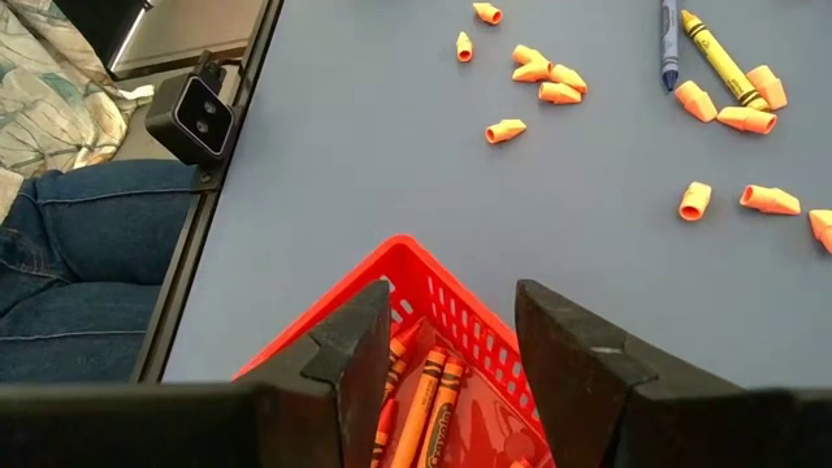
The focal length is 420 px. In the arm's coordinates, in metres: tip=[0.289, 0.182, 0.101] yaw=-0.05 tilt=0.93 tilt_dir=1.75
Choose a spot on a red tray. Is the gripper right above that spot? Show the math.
Red tray: at (449, 319)
Where the gripper would land: (494, 370)
Error right in the picture ~ -0.017 m
Error up in the picture ~ 0.023 m
Picture right, in the arm's axes = (cos(yaw), sin(yaw)) = (cos(-0.05), sin(-0.05)) = (0.999, -0.050)
Picture up, in the arm's axes = (-sin(yaw), cos(yaw)) = (0.050, 0.999)
Move = error right * picture right + error up * picture up = -0.017 * (0.999, -0.050) + 0.023 * (0.050, 0.999) = (-0.016, 0.024) m
Goal = tip + move = (0.289, 0.182) + (-0.016, 0.024) = (0.273, 0.206) m
Distance to move = sqrt((-0.016)**2 + 0.024**2) = 0.029 m
Lined up (within 0.02 m)? 0.029 >= 0.02, so no
